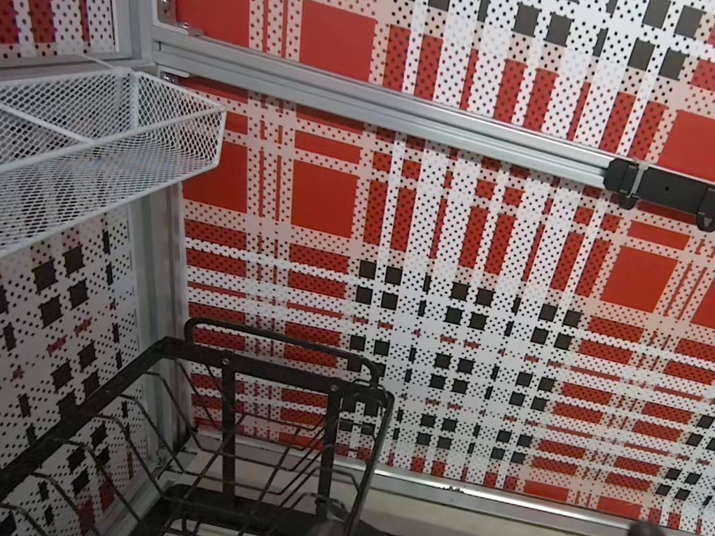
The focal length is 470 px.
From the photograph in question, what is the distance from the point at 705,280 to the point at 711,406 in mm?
186

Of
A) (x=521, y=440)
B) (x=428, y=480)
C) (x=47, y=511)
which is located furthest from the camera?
(x=428, y=480)

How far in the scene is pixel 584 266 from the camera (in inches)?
19.46

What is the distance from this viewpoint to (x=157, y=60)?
494mm

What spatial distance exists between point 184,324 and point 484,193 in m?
0.398

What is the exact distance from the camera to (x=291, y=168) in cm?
53.8

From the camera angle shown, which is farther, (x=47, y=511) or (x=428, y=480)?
(x=428, y=480)

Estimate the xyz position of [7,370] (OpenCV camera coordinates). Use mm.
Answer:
(-276, 80, 476)

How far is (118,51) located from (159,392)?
0.377 metres

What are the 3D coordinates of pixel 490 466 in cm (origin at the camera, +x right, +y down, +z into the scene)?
(19.7, 27.6, 66.6)

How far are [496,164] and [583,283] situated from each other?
6.64 inches

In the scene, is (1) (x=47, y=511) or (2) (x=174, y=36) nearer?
(2) (x=174, y=36)

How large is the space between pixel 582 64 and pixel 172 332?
0.541 metres

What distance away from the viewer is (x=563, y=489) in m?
0.651

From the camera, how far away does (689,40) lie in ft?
1.216

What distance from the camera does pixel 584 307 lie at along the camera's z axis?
0.517m

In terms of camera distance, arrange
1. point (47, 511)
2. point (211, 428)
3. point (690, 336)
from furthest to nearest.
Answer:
point (211, 428), point (47, 511), point (690, 336)

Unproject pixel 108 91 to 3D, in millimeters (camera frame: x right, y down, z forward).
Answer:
(-188, -131, 445)

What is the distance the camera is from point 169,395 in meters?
0.682

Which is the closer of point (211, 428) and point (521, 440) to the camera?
point (521, 440)

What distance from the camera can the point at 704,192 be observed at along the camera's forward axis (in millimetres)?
384

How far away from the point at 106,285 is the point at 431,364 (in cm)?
36.0

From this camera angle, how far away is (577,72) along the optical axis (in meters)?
0.412
